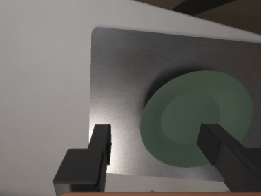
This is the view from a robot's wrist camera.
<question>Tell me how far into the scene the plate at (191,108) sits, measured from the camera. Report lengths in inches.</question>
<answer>11 inches</answer>
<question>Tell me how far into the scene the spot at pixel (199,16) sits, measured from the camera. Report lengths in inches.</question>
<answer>40 inches</answer>
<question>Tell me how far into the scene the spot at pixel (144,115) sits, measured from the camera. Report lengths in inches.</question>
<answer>10 inches</answer>
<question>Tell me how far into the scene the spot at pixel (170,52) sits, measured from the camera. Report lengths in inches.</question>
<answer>10 inches</answer>
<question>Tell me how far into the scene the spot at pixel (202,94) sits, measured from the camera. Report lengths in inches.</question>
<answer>11 inches</answer>
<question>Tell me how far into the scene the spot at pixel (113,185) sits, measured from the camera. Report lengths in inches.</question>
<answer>13 inches</answer>
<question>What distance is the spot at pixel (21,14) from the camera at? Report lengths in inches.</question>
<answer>8 inches</answer>
